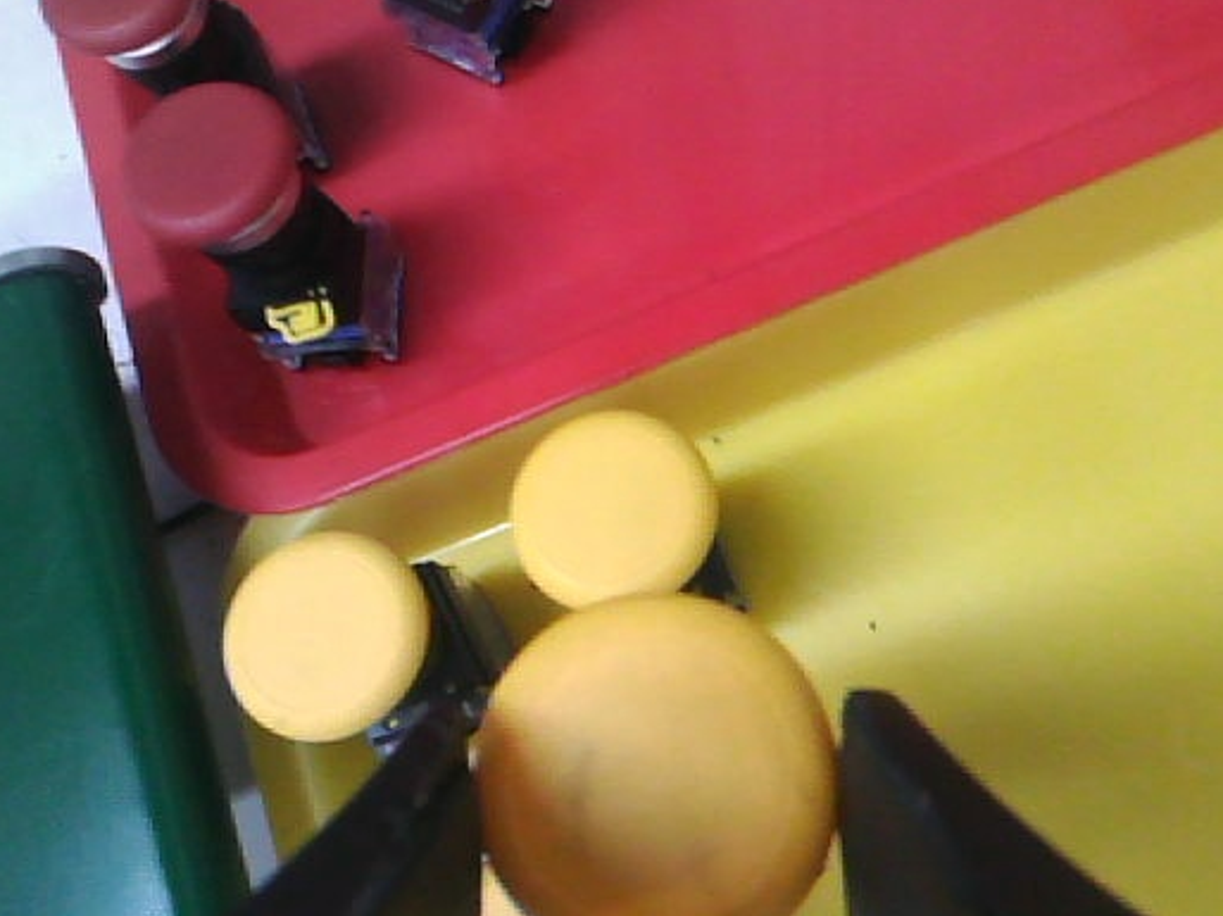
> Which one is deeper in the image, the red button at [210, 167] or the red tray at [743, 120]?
The red tray.
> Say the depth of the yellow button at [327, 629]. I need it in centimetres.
21.2 cm.
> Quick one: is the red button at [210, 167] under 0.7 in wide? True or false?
False.
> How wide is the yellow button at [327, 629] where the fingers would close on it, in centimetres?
3.8 cm.
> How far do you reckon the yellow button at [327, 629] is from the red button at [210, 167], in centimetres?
10.0 cm.
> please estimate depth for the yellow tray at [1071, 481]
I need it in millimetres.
272 mm.
